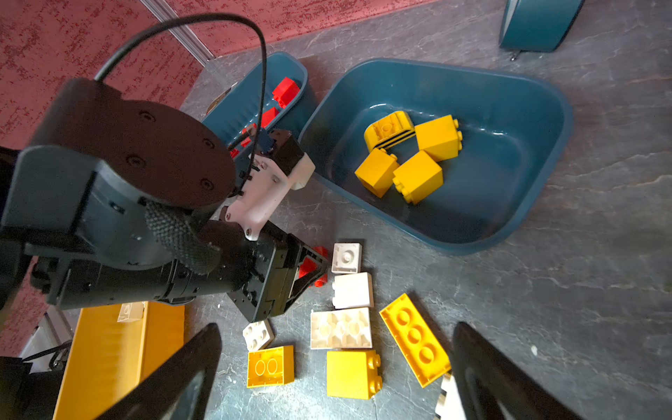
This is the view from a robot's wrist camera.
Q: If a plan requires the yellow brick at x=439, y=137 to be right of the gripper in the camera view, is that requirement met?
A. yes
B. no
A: A. yes
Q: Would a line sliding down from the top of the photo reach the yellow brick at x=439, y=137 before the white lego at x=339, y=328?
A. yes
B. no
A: A. yes
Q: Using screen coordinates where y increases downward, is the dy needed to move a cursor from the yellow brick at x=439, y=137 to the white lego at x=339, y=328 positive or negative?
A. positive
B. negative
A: A. positive
